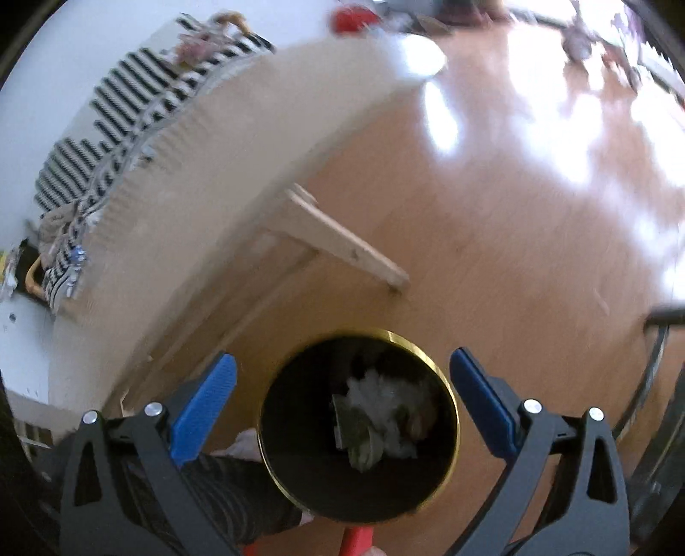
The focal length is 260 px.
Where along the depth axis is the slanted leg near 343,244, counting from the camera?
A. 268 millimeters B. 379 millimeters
B
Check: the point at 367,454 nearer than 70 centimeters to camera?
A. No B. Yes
B
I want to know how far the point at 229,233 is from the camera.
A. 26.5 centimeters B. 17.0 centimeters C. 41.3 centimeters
B
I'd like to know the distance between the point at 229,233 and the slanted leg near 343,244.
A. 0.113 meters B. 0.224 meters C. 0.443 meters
B
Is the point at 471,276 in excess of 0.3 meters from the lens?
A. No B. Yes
B
